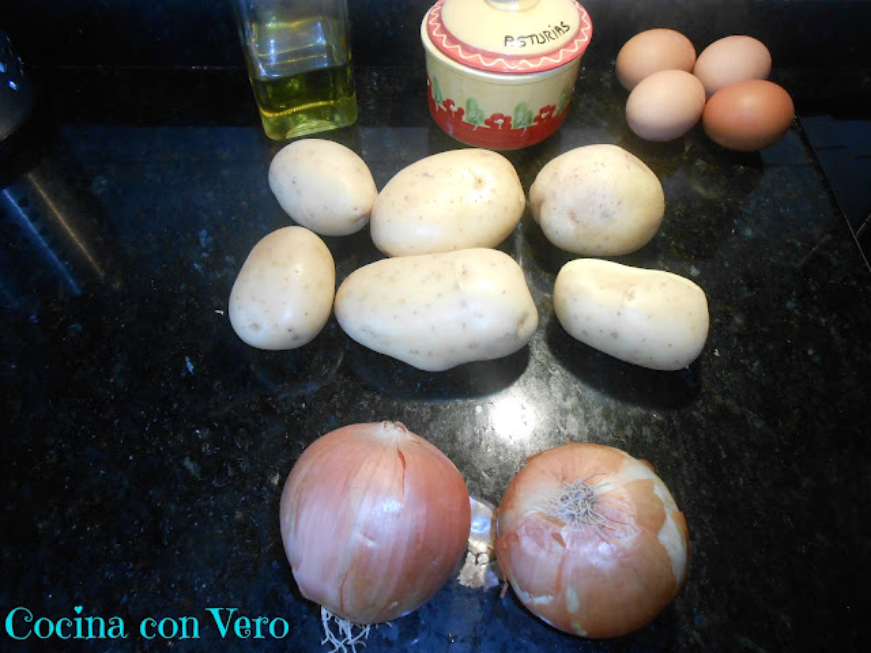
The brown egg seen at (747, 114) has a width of 44mm.
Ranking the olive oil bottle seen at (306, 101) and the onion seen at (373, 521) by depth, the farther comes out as the olive oil bottle.
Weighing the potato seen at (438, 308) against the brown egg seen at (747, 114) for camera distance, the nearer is the potato.
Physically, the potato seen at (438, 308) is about 106mm in length.
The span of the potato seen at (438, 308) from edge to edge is 62mm.
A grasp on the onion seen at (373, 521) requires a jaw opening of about 92mm.
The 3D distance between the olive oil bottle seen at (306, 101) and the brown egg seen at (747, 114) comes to 286mm.
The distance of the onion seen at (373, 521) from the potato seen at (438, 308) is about 120mm.
